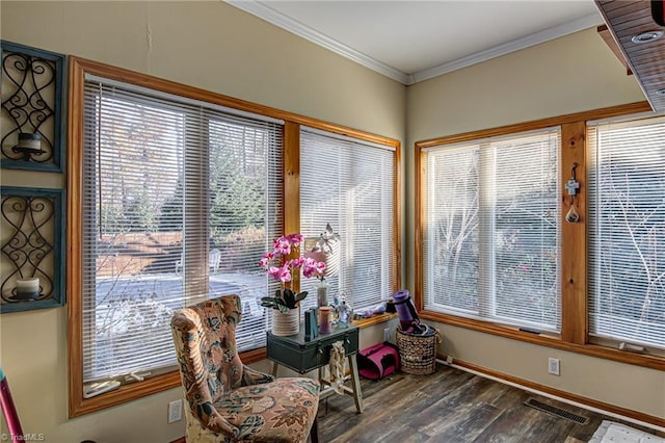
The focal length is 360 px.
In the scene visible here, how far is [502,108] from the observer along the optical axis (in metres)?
3.32

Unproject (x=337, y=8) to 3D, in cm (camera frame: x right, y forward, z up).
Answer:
(4, 270, 159)

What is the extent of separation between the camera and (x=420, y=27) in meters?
2.97

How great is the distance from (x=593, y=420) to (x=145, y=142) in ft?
11.9

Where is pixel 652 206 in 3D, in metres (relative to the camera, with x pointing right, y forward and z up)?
(2.32, 2.61, 0.11)

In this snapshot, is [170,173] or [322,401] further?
[322,401]

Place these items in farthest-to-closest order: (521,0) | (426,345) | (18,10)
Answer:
(426,345) → (521,0) → (18,10)

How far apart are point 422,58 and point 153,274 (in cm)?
309

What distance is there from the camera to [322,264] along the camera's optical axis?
8.72ft

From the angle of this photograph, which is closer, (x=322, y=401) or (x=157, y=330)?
(x=157, y=330)

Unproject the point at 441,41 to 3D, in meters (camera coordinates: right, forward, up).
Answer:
(0.97, 3.20, 1.60)

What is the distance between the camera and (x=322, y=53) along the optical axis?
3.18 m

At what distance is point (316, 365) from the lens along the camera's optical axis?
2453 mm

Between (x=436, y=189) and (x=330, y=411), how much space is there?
2.40m

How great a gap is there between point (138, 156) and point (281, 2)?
1524mm

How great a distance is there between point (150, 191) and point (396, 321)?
9.25 ft

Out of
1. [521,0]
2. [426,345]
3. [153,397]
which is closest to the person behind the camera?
[153,397]

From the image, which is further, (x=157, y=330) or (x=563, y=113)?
(x=563, y=113)

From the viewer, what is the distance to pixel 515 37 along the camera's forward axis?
10.3 feet

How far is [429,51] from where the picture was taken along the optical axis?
3398 mm

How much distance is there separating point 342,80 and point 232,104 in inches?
49.4

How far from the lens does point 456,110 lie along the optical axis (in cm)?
363

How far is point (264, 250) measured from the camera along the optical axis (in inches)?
109
